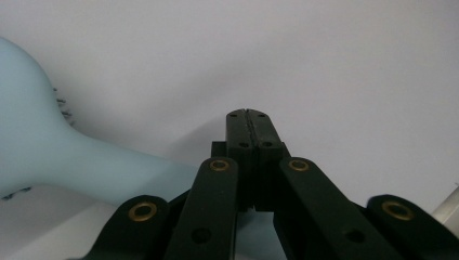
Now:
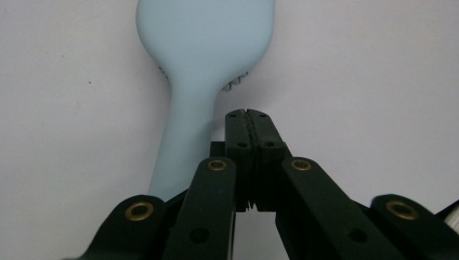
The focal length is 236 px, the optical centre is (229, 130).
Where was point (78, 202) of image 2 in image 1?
out of view
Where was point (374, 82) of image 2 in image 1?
hidden
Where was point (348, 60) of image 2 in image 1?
[222, 116]
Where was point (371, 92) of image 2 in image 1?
hidden
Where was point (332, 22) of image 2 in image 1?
[203, 62]
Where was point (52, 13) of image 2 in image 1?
out of view
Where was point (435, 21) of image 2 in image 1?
[338, 36]
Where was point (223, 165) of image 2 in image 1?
on the gripper
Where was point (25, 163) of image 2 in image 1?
out of view
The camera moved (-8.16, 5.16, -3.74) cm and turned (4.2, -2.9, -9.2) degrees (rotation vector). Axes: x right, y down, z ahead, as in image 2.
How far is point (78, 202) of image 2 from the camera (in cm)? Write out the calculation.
Match in image 1: out of view, so can't triangulate
Estimated depth: about 11.3 cm
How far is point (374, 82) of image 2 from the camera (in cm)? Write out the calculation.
Match in image 1: hidden, so can't triangulate
Estimated depth: about 16.2 cm
